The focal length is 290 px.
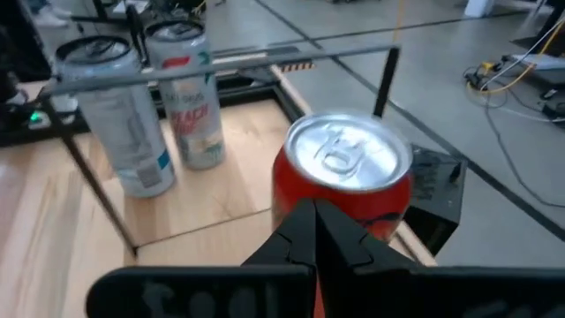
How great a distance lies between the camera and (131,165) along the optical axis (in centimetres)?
27.3

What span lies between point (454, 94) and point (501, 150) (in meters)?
0.676

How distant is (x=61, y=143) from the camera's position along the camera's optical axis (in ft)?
1.218

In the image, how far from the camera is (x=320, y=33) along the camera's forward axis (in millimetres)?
3069

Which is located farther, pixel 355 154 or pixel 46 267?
pixel 46 267

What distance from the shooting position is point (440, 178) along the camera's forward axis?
2.429 feet

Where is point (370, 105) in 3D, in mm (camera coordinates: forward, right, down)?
(2110, 619, -408)

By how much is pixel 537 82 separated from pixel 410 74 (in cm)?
99.2

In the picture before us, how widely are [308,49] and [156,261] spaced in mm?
2856

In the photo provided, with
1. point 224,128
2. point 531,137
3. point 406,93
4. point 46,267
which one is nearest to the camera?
point 46,267

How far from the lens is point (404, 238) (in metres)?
0.254

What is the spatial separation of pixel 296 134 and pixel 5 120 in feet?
1.356

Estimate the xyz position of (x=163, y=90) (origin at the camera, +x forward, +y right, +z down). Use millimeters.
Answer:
(276, -119, -68)

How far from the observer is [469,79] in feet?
7.819

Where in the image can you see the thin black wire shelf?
(229, 64)

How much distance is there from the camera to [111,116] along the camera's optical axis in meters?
0.234

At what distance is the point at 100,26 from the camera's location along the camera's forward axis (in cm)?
279.7

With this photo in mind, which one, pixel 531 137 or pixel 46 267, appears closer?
pixel 46 267
